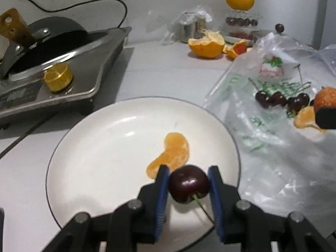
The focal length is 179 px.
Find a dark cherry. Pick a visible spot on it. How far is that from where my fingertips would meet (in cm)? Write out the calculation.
Where the fingertips would meet: at (187, 173), depth ≈ 13.1 cm
Dark cherry: at (189, 184), depth ≈ 10.6 cm
Ahead = object depth - fingertip depth = 10.6 - 13.1 = -2.5 cm
Right of the fingertips ≈ 0.1 cm
Down from the fingertips ≈ 0.0 cm
Straight-line distance = √(ahead² + right² + down²) = √((-2.5)² + 0.1² + 0.0²) = 2.5 cm
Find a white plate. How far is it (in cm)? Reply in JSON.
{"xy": [95, 139], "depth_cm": 18.8}
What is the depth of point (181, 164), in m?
0.162
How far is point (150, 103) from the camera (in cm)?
21.6
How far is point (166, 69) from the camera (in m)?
0.377
